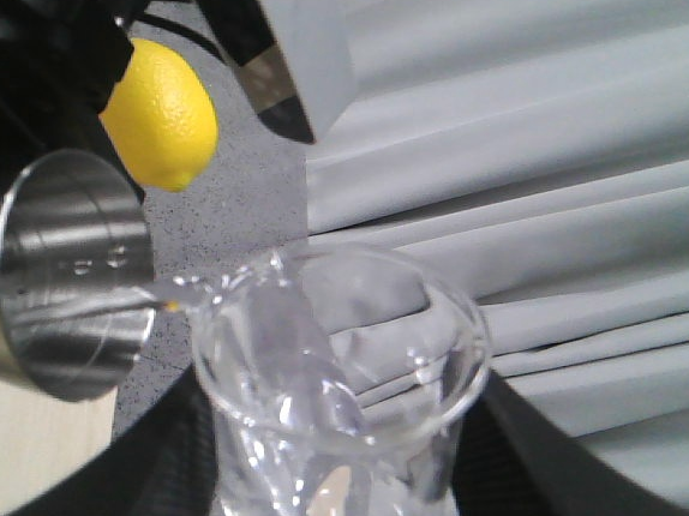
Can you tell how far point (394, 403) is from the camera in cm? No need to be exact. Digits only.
11

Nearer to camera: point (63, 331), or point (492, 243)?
point (63, 331)

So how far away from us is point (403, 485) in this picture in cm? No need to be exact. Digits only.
9

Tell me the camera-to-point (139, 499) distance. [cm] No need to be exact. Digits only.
7

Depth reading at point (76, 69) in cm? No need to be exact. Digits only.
14

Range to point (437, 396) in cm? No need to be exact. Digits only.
10

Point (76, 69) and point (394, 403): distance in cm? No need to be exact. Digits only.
11

